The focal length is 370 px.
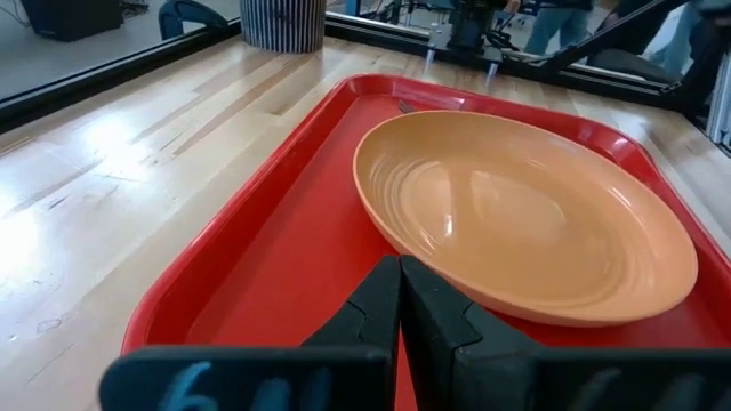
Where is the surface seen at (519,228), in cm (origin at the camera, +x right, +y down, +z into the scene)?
(11.7, 1.5, 28.7)

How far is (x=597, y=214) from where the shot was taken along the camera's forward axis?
11.87 inches

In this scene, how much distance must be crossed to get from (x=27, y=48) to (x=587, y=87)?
3.369 m

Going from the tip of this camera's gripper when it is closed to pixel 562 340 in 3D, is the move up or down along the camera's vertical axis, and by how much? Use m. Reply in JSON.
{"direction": "down", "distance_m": 0.059}

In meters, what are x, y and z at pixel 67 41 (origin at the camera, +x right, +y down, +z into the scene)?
(-2.193, -1.224, 2.676)

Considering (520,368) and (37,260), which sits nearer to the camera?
(520,368)

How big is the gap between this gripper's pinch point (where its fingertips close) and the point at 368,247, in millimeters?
147

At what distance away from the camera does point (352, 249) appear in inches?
9.91

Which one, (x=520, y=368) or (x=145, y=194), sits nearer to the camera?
(x=520, y=368)

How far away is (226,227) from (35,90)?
277 mm

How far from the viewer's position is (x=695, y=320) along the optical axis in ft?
0.794

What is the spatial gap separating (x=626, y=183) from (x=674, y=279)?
10.3 centimetres

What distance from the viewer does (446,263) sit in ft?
0.811

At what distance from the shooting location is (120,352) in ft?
0.593

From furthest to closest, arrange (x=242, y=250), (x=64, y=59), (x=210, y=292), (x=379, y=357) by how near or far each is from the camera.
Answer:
(x=64, y=59)
(x=242, y=250)
(x=210, y=292)
(x=379, y=357)

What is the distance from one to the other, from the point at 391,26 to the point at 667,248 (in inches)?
22.96

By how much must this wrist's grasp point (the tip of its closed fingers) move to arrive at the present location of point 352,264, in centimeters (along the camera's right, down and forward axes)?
(-2.0, 1.7, 13.2)

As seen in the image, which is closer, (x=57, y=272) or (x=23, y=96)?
(x=57, y=272)

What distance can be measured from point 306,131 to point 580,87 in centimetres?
49.2

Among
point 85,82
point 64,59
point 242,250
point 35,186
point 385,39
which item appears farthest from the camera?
point 64,59

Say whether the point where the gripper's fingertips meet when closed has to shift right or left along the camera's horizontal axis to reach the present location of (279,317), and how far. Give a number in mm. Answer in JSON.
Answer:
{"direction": "left", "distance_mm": 59}

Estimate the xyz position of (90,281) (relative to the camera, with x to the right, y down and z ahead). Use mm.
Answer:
(-157, 41, 208)

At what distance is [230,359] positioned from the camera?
0.034 m

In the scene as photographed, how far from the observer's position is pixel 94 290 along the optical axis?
20.4 centimetres

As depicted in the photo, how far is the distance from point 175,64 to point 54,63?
2702 mm

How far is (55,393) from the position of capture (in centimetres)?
16.2

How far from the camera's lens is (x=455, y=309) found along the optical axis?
71 millimetres
